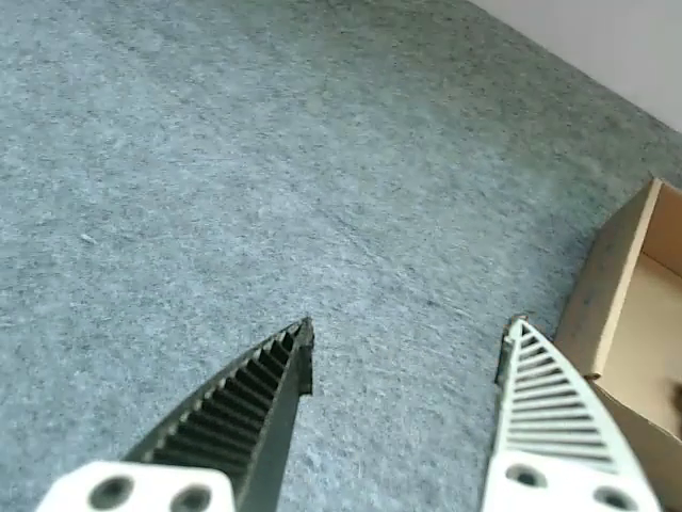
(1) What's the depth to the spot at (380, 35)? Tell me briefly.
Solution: Approximately 39.3cm.
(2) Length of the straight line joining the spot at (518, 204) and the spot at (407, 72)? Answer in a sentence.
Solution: That's roughly 13.8cm.
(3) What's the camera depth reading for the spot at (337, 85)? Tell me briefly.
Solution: Roughly 34.9cm from the viewpoint.
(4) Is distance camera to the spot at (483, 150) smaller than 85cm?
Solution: Yes.
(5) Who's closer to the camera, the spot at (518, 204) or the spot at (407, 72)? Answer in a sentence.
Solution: The spot at (518, 204) is in front.
